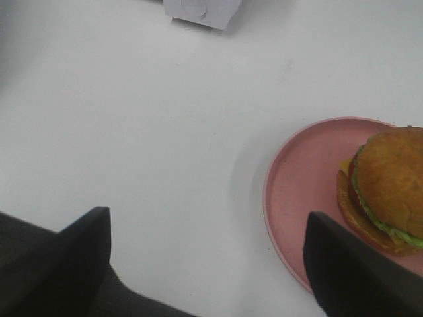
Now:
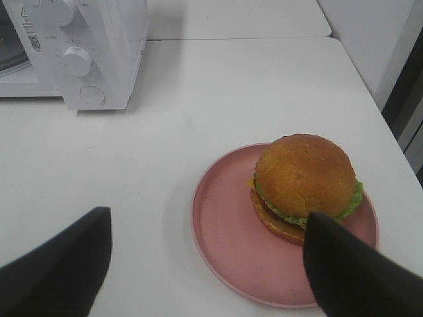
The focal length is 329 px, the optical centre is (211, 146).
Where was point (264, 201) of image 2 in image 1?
[357, 194]
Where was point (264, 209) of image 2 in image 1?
[350, 199]
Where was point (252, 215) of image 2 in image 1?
[331, 198]
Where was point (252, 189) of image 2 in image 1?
[343, 172]
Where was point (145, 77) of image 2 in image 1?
out of view
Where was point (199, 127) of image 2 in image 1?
[299, 74]
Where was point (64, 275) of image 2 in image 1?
on the gripper
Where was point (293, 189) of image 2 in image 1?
[401, 199]
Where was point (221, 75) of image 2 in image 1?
[342, 15]
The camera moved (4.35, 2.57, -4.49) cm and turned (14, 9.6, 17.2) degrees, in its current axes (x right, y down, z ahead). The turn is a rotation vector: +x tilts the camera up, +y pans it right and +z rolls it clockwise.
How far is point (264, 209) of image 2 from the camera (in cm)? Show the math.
Match in image 1: (350, 199)
Lens distortion: small
Without the rotation = (350, 199) rotated by (-14, -9.6, -17.2) degrees = (316, 243)
Shift in x = 316 - 264 = 52 px
Pixels from centre = 316 - 211 = 105 px
Depth = (focal length × move right - pixels from centre × move ahead) / shift = (329 × 4.35 - 105 × (-4.49)) / 52 = (1431.15 - (-471.45)) / 52 = 1902.6 / 52 = 36.6 cm
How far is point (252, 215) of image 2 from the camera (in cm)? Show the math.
Match in image 1: (331, 198)
Lens distortion: small
Without the rotation = (331, 198) rotated by (-14, -9.6, -17.2) degrees = (299, 248)
Shift in x = 299 - 252 = 47 px
Pixels from centre = 299 - 211 = 88 px
Depth = (focal length × move right - pixels from centre × move ahead) / shift = (329 × 4.35 - 88 × (-4.49)) / 47 = (1431.15 - (-395.12)) / 47 = 1826.27 / 47 = 38.9 cm
